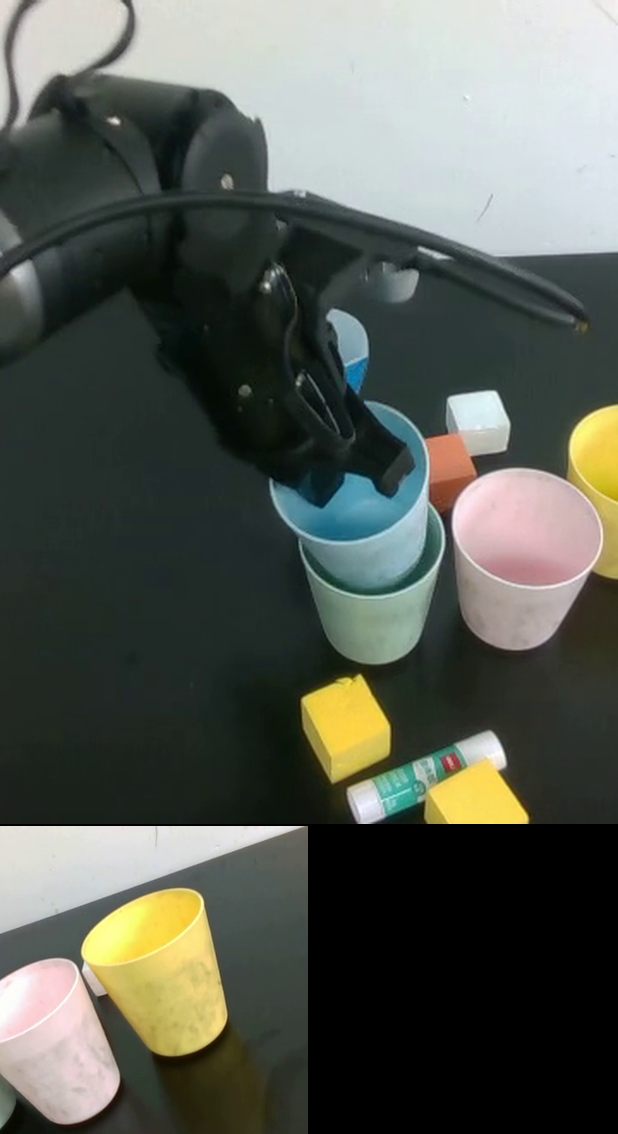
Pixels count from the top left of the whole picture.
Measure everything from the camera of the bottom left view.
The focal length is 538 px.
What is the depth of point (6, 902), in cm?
60.0
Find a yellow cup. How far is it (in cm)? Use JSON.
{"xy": [164, 973], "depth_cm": 28.5}
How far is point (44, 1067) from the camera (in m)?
0.289
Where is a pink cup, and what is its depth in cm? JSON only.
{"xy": [48, 1040], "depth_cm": 27.9}
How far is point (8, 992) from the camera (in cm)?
34.1
